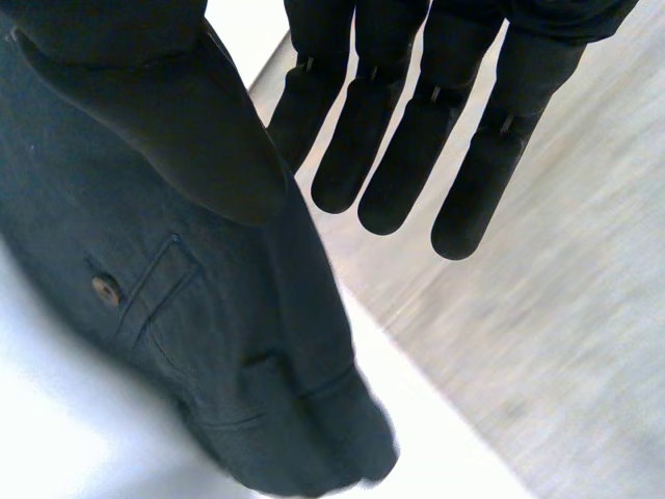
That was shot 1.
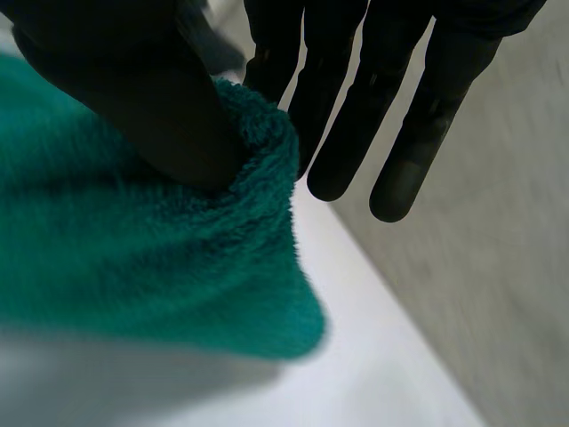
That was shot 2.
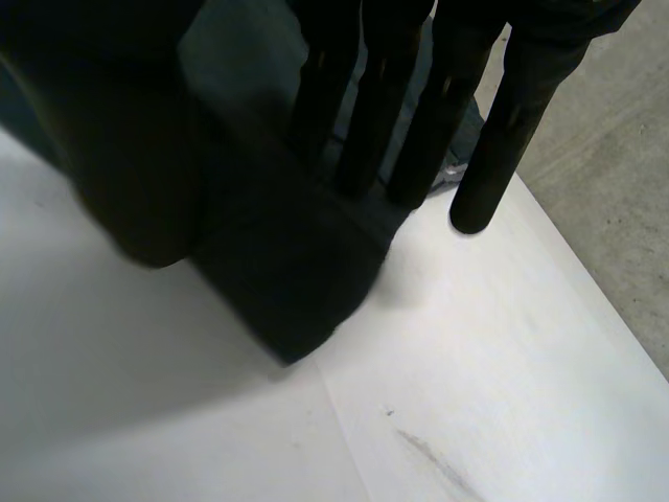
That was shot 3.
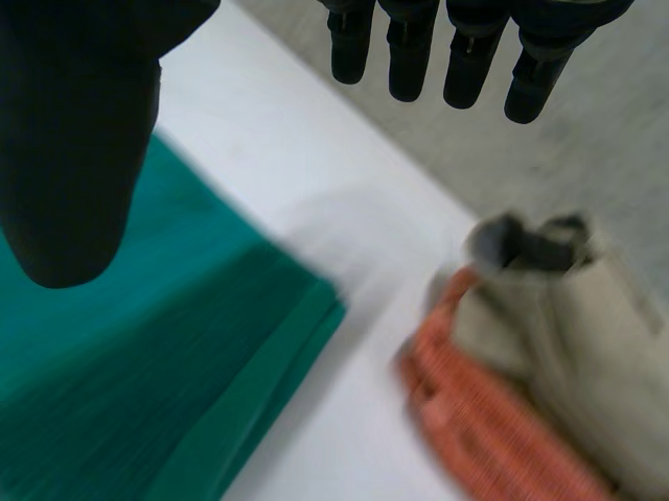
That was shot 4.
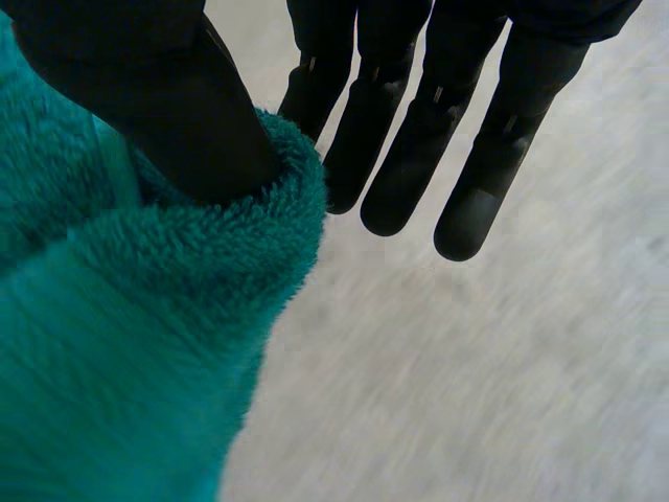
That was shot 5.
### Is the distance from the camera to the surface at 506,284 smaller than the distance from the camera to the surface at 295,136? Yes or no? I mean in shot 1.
no

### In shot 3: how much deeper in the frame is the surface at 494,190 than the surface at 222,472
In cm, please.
3.4 cm

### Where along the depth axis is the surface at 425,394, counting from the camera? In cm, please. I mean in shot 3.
15.1 cm

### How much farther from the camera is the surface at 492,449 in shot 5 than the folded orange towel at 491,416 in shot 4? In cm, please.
31.6 cm

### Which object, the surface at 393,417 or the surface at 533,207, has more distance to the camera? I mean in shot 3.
the surface at 533,207

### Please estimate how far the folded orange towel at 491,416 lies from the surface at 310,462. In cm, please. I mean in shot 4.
10.0 cm

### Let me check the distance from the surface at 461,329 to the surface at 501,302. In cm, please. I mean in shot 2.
7.9 cm

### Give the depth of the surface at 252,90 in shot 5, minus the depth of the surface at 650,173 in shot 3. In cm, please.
14.6 cm

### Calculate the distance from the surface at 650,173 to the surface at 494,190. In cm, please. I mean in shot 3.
52.1 cm

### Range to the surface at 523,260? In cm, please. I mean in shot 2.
55.1 cm

